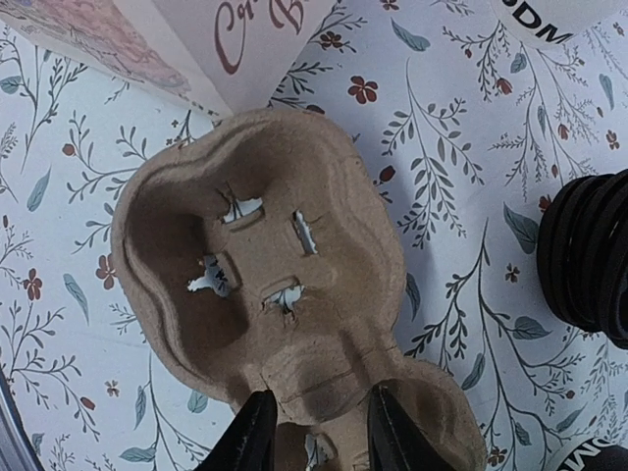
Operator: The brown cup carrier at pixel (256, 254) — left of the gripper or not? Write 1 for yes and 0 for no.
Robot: 1
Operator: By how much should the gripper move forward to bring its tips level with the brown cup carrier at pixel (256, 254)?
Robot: around 3 in
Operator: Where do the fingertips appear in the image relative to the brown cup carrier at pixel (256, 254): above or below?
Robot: below
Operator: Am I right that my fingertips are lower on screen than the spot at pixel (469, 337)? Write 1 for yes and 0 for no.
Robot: 1
